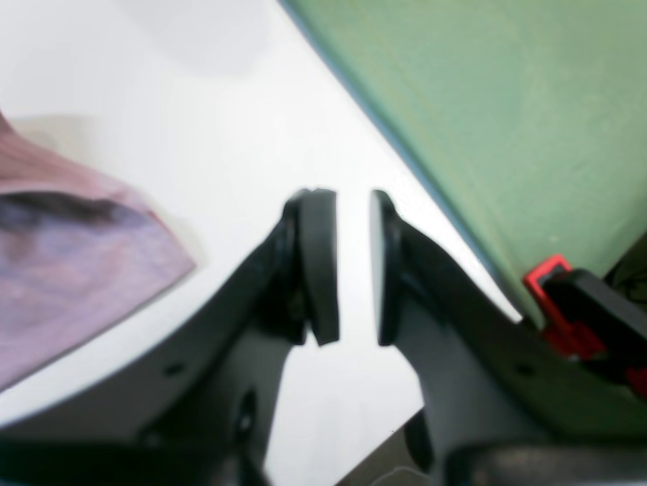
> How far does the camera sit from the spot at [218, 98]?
Estimated at 22.0 centimetres.
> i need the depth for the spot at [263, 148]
Roughly 21.3 centimetres from the viewpoint.
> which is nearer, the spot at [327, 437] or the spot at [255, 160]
The spot at [327, 437], it seems.
